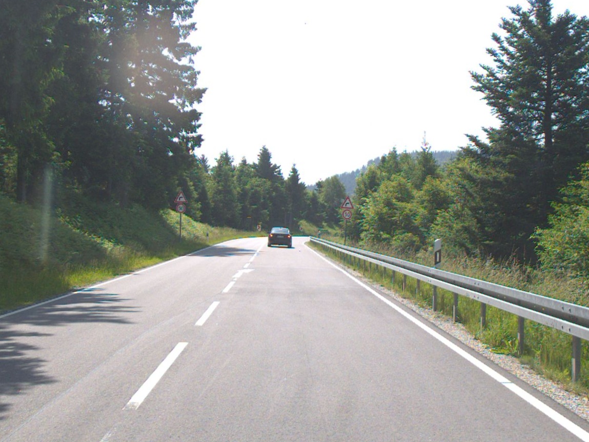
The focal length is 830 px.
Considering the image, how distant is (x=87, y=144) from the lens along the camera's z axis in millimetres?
50604

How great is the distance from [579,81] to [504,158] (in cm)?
427

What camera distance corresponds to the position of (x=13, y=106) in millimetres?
26500

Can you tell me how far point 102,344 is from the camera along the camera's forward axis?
10561mm

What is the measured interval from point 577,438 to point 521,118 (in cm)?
3040

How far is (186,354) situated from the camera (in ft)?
32.2

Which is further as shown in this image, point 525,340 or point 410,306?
point 410,306

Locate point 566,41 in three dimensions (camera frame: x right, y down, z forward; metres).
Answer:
(11.68, -7.34, 35.59)

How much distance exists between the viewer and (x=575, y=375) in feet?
29.0

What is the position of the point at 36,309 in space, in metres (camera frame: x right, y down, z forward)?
(-4.81, 1.58, 15.42)

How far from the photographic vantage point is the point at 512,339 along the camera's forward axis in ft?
35.8

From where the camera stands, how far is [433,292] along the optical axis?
17.5 m

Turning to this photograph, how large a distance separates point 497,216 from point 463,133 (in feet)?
12.2

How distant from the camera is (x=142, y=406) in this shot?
696 centimetres

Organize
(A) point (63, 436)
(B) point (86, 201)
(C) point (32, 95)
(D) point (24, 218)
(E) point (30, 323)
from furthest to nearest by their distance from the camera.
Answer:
(B) point (86, 201)
(D) point (24, 218)
(C) point (32, 95)
(E) point (30, 323)
(A) point (63, 436)

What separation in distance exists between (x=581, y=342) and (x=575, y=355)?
23.3 inches

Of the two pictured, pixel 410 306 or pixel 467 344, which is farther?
pixel 410 306

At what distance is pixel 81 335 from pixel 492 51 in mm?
28927

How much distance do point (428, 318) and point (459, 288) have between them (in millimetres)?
710

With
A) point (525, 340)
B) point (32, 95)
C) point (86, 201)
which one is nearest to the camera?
point (525, 340)

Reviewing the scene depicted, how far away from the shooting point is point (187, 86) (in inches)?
2603

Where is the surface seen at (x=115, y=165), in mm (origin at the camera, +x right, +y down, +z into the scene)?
(-10998, -3232, 50721)

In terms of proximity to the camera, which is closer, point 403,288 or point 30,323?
point 30,323
